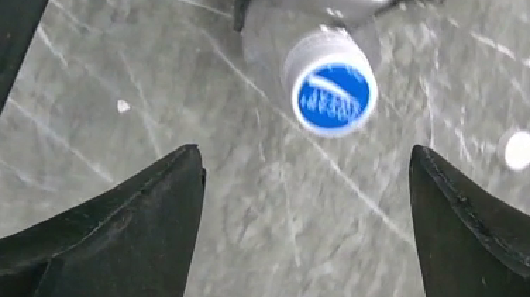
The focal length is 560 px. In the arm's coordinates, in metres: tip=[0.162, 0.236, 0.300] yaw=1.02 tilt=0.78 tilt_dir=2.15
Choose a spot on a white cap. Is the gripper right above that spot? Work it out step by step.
White cap: at (327, 73)
Going straight down, the gripper lands at: (166, 49)
Offset right in the image ≈ 0.018 m
Offset up in the image ≈ 0.018 m, after correcting for the viewing angle (in raw pixels, the point is below the landing spot)
Image right, in the arm's axes = (cos(yaw), sin(yaw)) = (cos(1.02), sin(1.02)) = (0.523, 0.852)
Image up, in the arm's axes = (-sin(yaw), cos(yaw)) = (-0.852, 0.523)
Move = offset right × image right + offset up × image up = 0.018 × (0.523, 0.852) + 0.018 × (-0.852, 0.523) = (-0.006, 0.025) m
Goal = tip + move = (0.162, 0.236) + (-0.006, 0.025) = (0.156, 0.261) m
Distance to move = √((-0.006)² + 0.025²) = 0.026 m
Lined up (within 0.02 m)? 0.026 ≥ 0.02, so no
